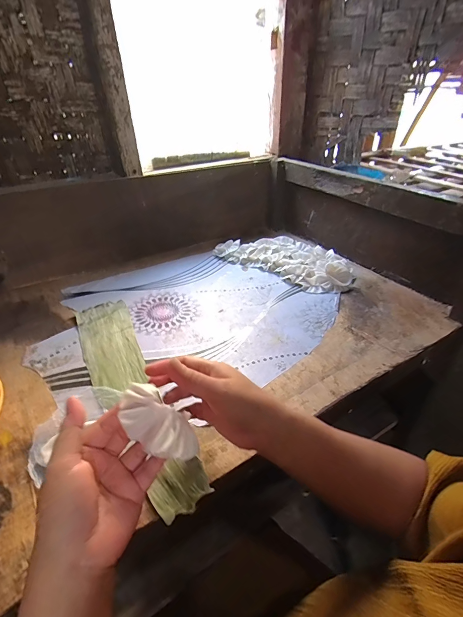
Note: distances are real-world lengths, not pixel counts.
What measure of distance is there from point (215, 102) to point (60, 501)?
1.212 m

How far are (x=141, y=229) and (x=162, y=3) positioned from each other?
0.795 meters

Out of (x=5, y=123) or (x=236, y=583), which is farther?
(x=5, y=123)

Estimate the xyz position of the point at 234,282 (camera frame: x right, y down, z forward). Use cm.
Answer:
(0.7, -5.4, 68.5)

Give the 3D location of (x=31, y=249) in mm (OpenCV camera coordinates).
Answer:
(-397, -117, 652)

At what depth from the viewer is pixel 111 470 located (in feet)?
0.870

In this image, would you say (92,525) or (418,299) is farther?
(418,299)

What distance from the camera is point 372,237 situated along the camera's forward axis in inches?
27.96

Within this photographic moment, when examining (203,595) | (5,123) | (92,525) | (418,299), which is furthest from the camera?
(5,123)

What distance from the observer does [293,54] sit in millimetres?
883

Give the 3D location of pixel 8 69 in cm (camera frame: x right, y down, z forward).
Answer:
(-43.6, -46.7, 64.0)

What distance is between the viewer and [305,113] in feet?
3.095

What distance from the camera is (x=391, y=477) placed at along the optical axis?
1.053 feet

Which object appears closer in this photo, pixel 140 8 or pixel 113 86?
pixel 113 86

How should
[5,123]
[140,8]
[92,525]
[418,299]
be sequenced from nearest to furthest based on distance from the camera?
[92,525] → [418,299] → [5,123] → [140,8]

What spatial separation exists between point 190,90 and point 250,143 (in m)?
0.284

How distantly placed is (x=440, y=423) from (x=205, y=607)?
55.9cm

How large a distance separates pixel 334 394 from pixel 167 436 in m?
0.258

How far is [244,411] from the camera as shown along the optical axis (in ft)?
0.949

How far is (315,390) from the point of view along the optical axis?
44.1 cm

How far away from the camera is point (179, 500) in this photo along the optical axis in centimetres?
32.3

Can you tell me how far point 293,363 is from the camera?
48.4 centimetres

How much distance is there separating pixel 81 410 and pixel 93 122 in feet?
2.376
